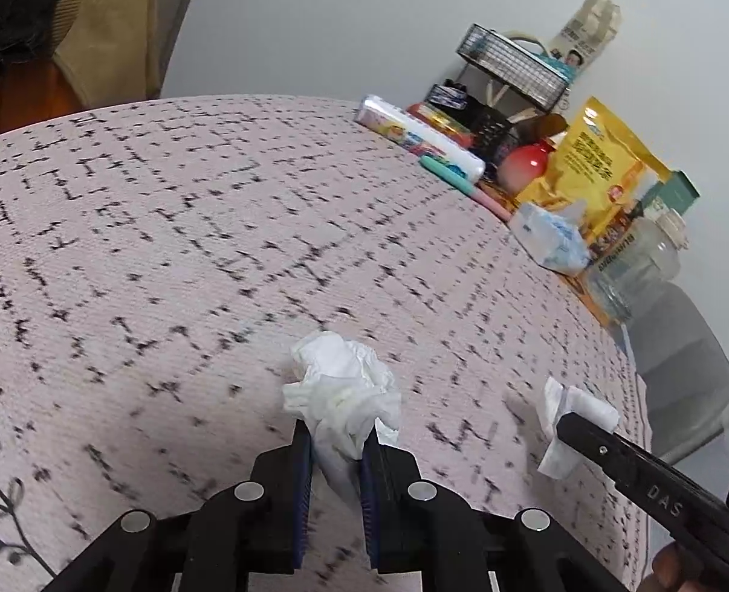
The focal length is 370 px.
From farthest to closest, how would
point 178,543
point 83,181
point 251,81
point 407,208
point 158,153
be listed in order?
1. point 251,81
2. point 407,208
3. point 158,153
4. point 83,181
5. point 178,543

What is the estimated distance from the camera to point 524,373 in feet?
0.91

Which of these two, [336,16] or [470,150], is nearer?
[470,150]

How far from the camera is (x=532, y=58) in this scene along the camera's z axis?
0.65 m

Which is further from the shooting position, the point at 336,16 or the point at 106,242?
the point at 336,16

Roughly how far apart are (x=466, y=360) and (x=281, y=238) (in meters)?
0.15

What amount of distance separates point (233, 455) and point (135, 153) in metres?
0.23

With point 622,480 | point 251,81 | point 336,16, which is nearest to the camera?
point 622,480

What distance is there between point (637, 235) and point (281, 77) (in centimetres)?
125.8

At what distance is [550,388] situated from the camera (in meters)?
0.20

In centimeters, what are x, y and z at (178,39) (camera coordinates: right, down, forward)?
(-82.9, -124.6, 128.5)

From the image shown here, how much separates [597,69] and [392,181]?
78.4 centimetres

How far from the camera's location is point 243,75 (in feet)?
4.12

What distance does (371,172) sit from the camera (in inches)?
15.34

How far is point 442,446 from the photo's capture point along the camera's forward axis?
0.18 metres

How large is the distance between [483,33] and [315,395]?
89.9 cm

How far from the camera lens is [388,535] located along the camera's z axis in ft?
0.21

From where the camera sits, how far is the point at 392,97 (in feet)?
3.52

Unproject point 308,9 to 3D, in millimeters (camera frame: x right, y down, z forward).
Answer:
(-166, -1028, 1025)

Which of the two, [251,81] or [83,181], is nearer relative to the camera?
[83,181]

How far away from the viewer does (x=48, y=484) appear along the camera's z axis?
8.1 centimetres

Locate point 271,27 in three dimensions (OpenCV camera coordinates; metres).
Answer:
(-0.316, -1.029, 1.107)

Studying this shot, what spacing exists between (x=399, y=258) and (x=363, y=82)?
104.8cm
